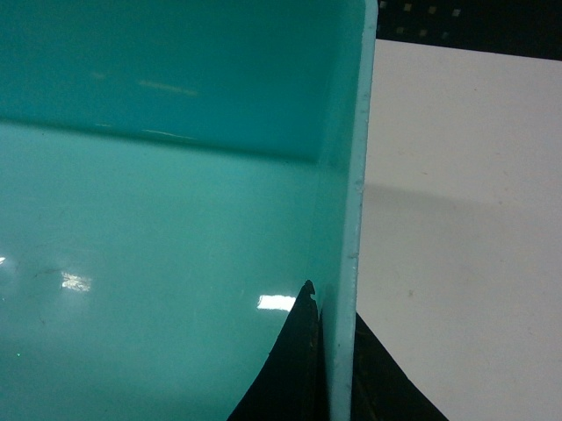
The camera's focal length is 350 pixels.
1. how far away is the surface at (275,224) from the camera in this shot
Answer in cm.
18.4 cm
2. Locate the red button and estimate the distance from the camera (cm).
not found
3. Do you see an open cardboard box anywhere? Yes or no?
no
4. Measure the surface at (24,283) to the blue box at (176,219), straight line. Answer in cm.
8.0 cm
